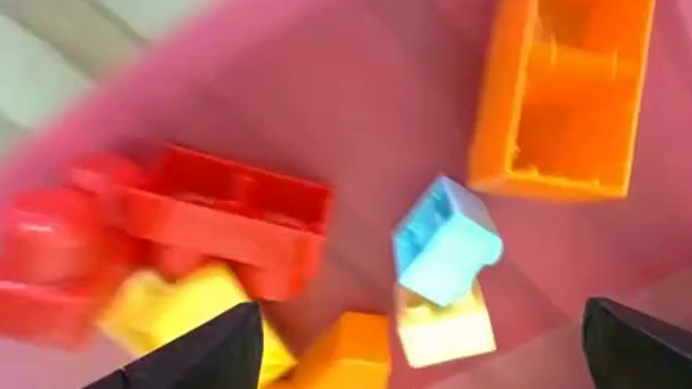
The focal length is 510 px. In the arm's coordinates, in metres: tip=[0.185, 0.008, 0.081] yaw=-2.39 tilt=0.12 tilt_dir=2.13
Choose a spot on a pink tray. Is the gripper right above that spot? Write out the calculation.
Pink tray: pixel (314, 80)
Where the gripper would land: (421, 177)
Error right in the picture: about -0.038 m
Error up in the picture: about 0.036 m
Picture right, in the arm's axes = (cos(yaw), sin(yaw)) = (cos(-2.39), sin(-2.39)) = (-0.731, -0.683)
Picture up, in the arm's axes = (-sin(yaw), cos(yaw)) = (0.683, -0.731)
Move = error right * picture right + error up * picture up = -0.038 * (-0.731, -0.683) + 0.036 * (0.683, -0.731) = (0.052, 0.000) m
New position = tip + move = (0.185, 0.008) + (0.052, 0.000) = (0.237, 0.008) m
Distance to move = sqrt(0.052^2 + 0.000^2) = 0.052 m
Lined up (within 0.02 m)? 0.052 >= 0.02, so no
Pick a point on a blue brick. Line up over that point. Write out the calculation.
Blue brick: pixel (446, 242)
Where the gripper would land: (421, 177)
Error right in the picture: about 0.007 m
Error up in the picture: about -0.009 m
Picture right, in the arm's axes = (cos(yaw), sin(yaw)) = (cos(-2.39), sin(-2.39)) = (-0.731, -0.683)
Picture up, in the arm's axes = (-sin(yaw), cos(yaw)) = (0.683, -0.731)
Move = error right * picture right + error up * picture up = 0.007 * (-0.731, -0.683) + (-0.009) * (0.683, -0.731) = (-0.011, 0.002) m
New position = tip + move = (0.185, 0.008) + (-0.011, 0.002) = (0.174, 0.010) m
Distance to move = sqrt((-0.011)^2 + 0.002^2) = 0.011 m
Lined up already (within 0.02 m)? 0.011 < 0.02, so yes
